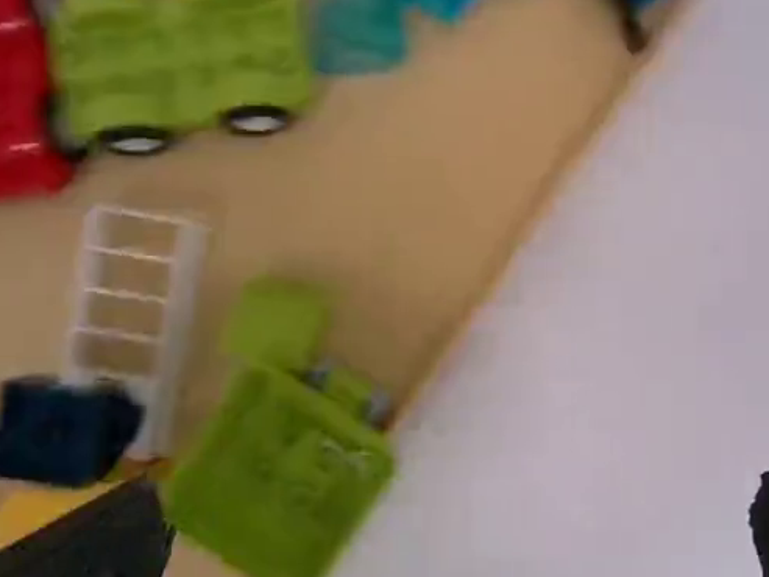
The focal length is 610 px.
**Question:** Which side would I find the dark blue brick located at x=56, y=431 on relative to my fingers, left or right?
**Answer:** left

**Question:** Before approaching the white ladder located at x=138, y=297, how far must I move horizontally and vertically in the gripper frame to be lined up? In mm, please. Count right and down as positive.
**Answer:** (-132, 40)

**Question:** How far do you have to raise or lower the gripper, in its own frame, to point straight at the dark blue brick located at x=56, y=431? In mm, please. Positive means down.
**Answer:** 61

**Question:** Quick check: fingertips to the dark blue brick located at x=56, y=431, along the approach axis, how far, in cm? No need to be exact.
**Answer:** 9

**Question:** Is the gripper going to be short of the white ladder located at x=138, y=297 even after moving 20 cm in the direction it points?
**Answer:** No.

